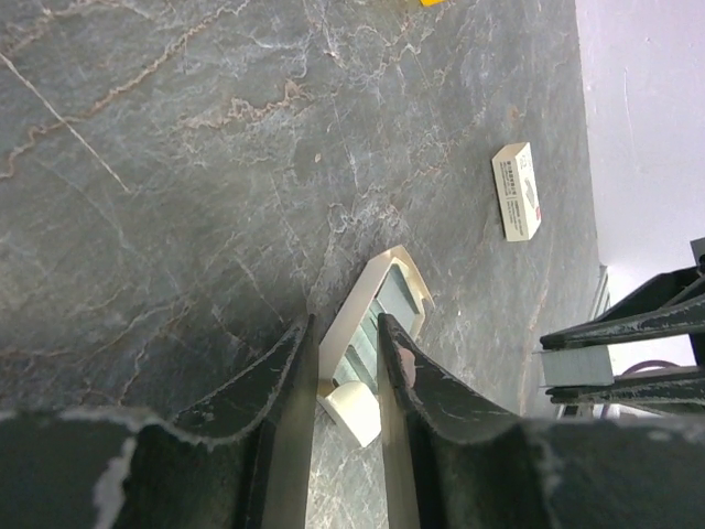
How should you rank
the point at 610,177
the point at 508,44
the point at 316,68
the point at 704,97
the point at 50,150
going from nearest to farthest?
1. the point at 50,150
2. the point at 316,68
3. the point at 508,44
4. the point at 704,97
5. the point at 610,177

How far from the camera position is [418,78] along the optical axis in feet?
0.700

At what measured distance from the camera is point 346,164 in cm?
17.0

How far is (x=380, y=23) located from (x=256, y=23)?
70 millimetres

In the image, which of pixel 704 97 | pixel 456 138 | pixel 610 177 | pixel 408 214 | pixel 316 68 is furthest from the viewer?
pixel 610 177

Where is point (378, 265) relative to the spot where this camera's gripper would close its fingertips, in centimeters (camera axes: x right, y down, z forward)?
(1.2, -1.9, 2.5)

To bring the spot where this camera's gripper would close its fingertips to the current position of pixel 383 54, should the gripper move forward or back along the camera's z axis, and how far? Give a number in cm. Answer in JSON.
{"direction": "forward", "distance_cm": 4.1}

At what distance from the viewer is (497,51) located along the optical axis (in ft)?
0.975

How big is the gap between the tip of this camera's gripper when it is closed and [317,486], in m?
0.056

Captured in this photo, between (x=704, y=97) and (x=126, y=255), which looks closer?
(x=126, y=255)

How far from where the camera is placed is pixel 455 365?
246 millimetres

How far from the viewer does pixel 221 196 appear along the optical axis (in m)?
0.126

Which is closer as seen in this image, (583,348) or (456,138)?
(583,348)

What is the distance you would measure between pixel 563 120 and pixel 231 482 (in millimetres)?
469

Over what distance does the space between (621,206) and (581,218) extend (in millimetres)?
124

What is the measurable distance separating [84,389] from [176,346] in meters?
0.023

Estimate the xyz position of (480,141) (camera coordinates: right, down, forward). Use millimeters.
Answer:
(74, -71, 274)

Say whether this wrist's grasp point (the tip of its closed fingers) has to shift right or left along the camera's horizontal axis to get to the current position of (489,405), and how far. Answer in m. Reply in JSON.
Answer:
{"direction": "right", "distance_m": 0.026}

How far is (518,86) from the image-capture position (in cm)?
33.0

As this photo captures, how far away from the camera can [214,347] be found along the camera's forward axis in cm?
12.4

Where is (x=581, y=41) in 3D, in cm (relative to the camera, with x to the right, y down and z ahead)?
(25.1, -24.5, 52.0)

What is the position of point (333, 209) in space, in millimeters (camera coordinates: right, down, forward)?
(-7, -19, 164)

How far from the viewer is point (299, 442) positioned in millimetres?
99

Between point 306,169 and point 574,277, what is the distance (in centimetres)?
40.4

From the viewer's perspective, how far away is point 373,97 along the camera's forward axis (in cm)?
18.5

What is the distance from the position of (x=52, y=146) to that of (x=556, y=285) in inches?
16.08

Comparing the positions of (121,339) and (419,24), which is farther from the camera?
(419,24)
